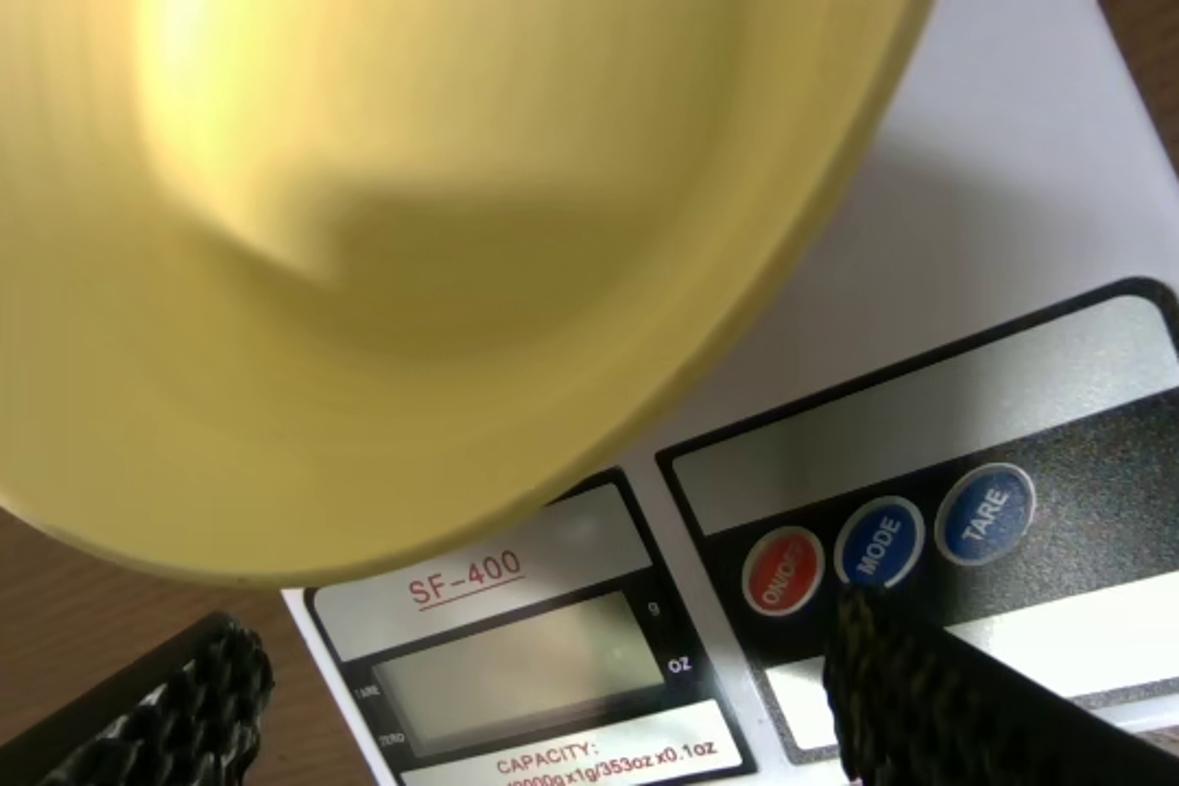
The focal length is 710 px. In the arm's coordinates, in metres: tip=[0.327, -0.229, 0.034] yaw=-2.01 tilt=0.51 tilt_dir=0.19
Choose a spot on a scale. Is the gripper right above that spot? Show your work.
Scale: at (944, 444)
Going straight down, the gripper lands at: (579, 593)
Error right in the picture: about 0.052 m
Error up in the picture: about 0.028 m
Picture right, in the arm's axes = (cos(yaw), sin(yaw)) = (cos(-2.01), sin(-2.01)) = (-0.425, -0.905)
Picture up, in the arm's axes = (-sin(yaw), cos(yaw)) = (0.905, -0.425)
Move = error right * picture right + error up * picture up = 0.052 * (-0.425, -0.905) + 0.028 * (0.905, -0.425) = (0.003, -0.059) m
Goal = tip + move = (0.327, -0.229) + (0.003, -0.059) = (0.330, -0.288) m
Distance to move = sqrt(0.003^2 + (-0.059)^2) = 0.059 m
Lined up (within 0.02 m)? 0.059 >= 0.02, so no
